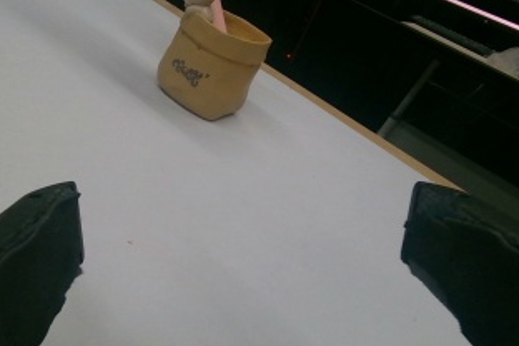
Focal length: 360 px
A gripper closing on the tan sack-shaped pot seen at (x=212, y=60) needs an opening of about 3.0 in.
